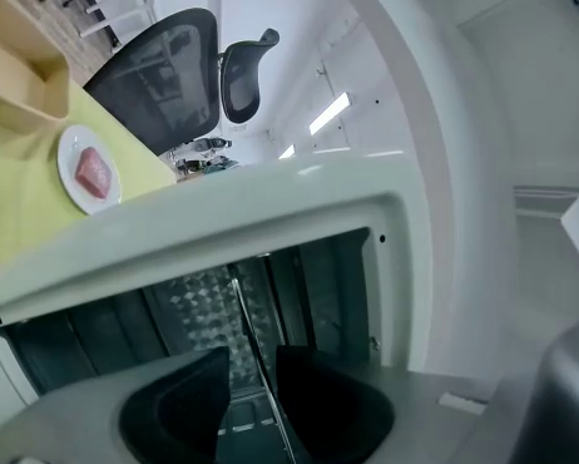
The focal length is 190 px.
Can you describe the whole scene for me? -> The camera looks past two dark gripper fingers toward a pale-framed opening with a dark interior and a patterned panel inside. Beyond it is a yellow surface holding a white plate with a pinkish item on it, next to a tan container. A black mesh office chair and a bright white room with ceiling lights appear at an odd angle in the background.
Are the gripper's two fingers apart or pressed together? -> The two fingers are apart, with a gap between them.
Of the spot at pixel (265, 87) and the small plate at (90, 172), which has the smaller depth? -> The small plate at (90, 172), by the look of it.
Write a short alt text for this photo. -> A wrist-camera view of dark gripper fingers over an open pale container, with a yellow table and an office chair beyond it.
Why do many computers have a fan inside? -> The fan moves air over hot parts to keep them from overheating.
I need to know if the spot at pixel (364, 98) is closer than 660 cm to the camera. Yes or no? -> Yes.
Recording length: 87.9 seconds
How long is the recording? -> 87.9 seconds
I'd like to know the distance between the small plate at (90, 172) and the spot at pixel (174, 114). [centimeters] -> About 40.9 cm, straight-line.
